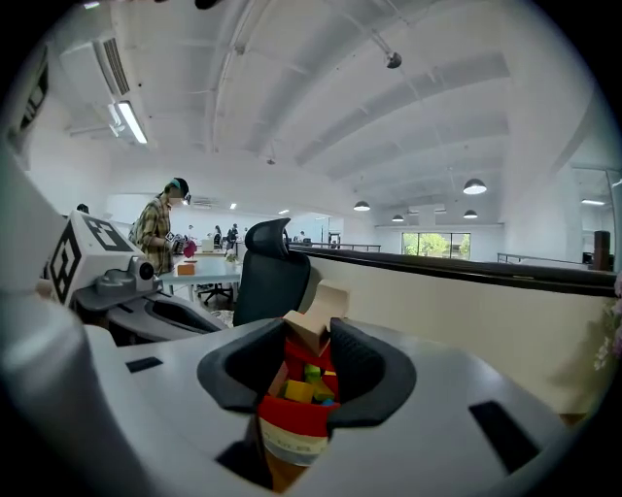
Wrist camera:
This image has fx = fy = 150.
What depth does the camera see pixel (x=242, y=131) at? Around 2.59 m.
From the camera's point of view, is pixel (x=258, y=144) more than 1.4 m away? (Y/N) Y.
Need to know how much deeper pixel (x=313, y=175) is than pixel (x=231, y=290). Around 2.47 m.
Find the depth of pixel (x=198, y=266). Around 1.26 m.
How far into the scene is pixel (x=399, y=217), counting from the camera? Around 5.32 m.
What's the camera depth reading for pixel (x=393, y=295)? Around 0.33 m.
